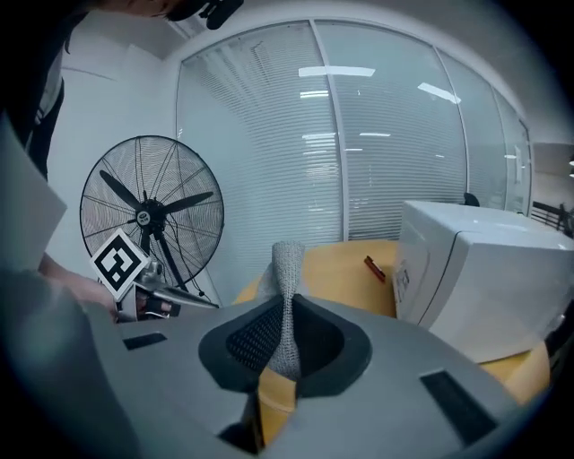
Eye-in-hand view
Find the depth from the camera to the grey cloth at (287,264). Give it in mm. Approx. 112 mm.
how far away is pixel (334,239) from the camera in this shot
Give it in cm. Approx. 81.3 cm.
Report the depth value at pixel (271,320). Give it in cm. Approx. 8.0 cm.
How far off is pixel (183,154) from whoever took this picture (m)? Approx. 0.503 m.
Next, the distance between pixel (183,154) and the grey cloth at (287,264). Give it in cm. Approx. 74.2 cm.
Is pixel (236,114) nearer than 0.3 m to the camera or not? No.
